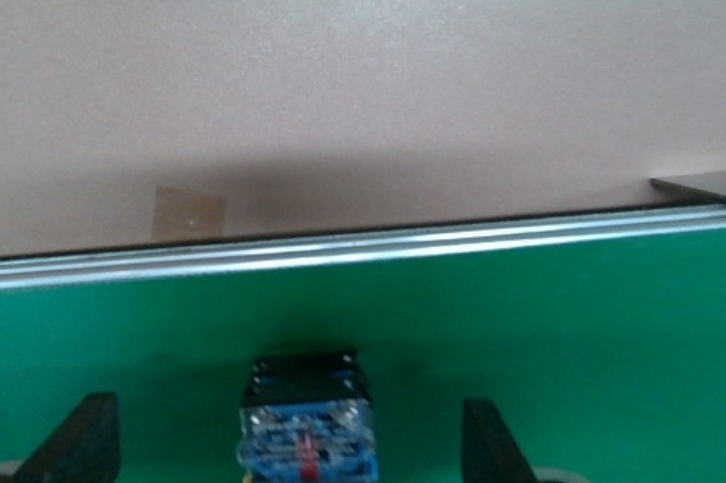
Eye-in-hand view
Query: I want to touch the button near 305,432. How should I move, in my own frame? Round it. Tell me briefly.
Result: 0.00 m right, 0.00 m down and 0.01 m back in the gripper frame.
